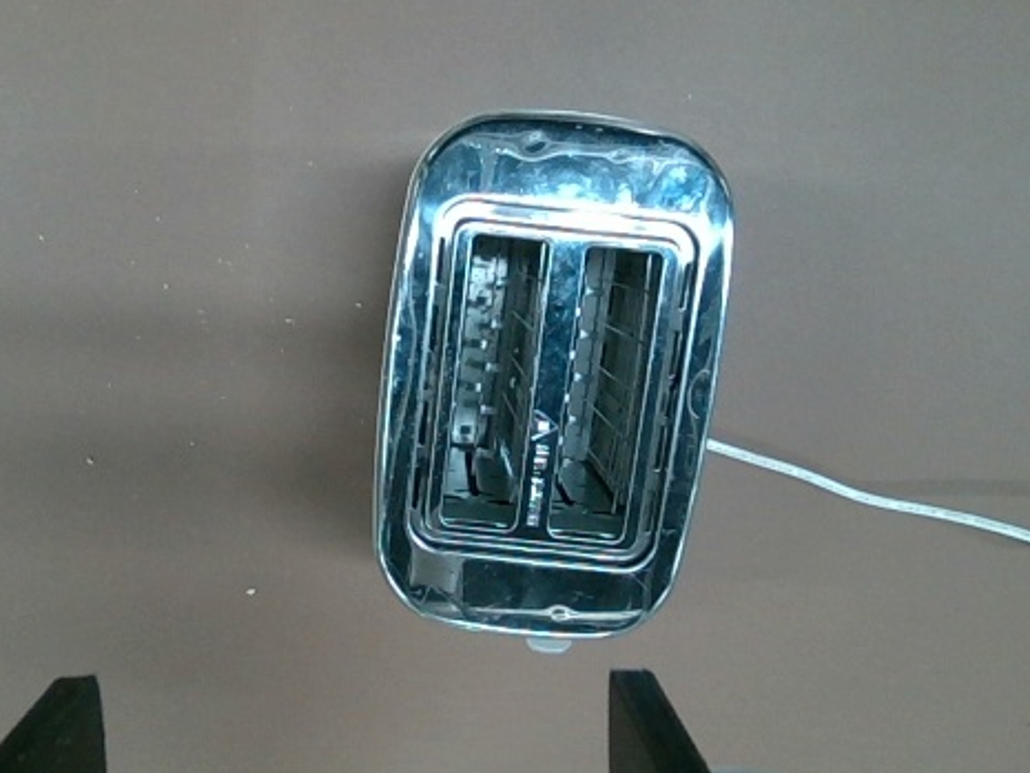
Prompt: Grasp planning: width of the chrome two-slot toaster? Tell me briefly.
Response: Measured across, the chrome two-slot toaster comes to 6.1 inches.

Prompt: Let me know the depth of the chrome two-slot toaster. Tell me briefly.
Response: The distance between the lens and the chrome two-slot toaster is 15.8 inches.

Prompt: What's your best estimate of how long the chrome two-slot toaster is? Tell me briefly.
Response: The estimated length of the chrome two-slot toaster is 9.8 inches.

